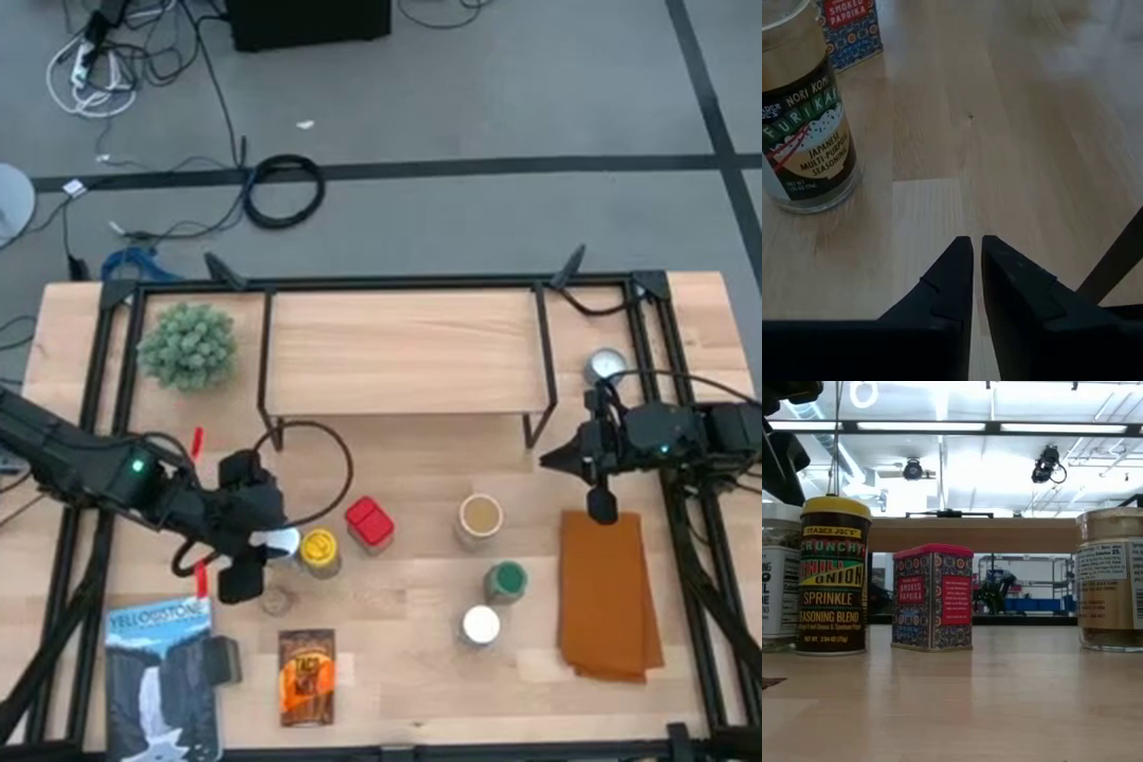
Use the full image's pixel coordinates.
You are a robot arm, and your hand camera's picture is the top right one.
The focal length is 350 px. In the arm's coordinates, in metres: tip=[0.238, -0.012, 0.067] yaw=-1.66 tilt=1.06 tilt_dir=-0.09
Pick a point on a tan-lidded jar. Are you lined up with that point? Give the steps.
Tan-lidded jar: at (772, 101)
Spot straight below the gripper: (961, 334)
Error right in the picture ≈ -0.087 m
Error up in the picture ≈ 0.072 m
Picture right, in the arm's axes = (cos(yaw), sin(yaw)) = (cos(-1.66), sin(-1.66)) = (-0.089, -0.996)
Picture up, in the arm's axes = (-sin(yaw), cos(yaw)) = (0.996, -0.089)
Move = error right · picture right + error up · picture up = -0.087 · (-0.089, -0.996) + 0.072 · (0.996, -0.089) = (0.079, 0.080) m
Target = tip + move = (0.238, -0.012) + (0.079, 0.080) = (0.317, 0.068) m
Length of the move = √(0.079² + 0.080²) = 0.112 m
Lined up (within 0.02 m)? 0.112 ≥ 0.02, so no
